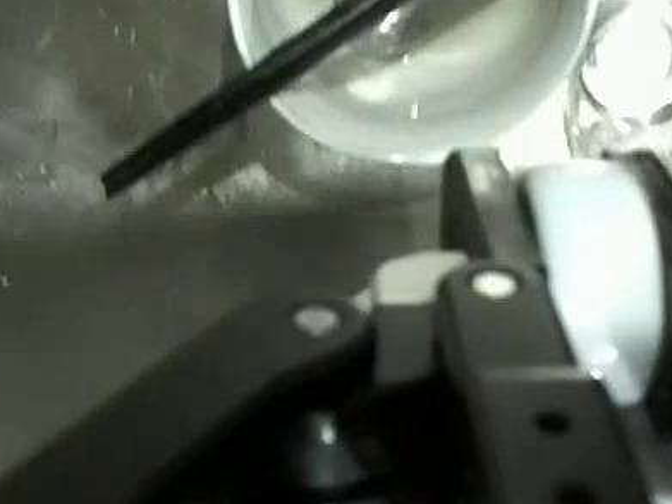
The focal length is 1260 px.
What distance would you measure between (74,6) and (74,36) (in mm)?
12

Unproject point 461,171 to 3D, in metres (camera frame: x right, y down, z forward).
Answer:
(0.016, -0.011, 0.164)

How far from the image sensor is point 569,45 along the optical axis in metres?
0.383

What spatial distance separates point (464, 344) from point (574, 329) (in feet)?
0.076

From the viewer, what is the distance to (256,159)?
472 mm

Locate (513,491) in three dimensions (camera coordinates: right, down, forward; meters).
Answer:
(0.013, 0.017, 0.093)

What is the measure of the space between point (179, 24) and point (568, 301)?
344mm

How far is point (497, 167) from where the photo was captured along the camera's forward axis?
16.5 centimetres

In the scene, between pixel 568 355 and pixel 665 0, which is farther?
pixel 665 0

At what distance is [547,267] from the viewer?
0.140 meters

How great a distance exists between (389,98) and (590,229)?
0.291 meters

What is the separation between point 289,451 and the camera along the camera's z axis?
0.378 ft

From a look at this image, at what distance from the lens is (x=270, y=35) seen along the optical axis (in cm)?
40.0

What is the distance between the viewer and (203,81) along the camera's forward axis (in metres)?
0.468

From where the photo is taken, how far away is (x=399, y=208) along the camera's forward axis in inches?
18.45

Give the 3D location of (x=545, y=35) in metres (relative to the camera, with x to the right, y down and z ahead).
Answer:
(0.068, -0.070, 0.403)

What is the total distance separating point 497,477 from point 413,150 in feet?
0.988

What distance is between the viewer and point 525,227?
0.481ft
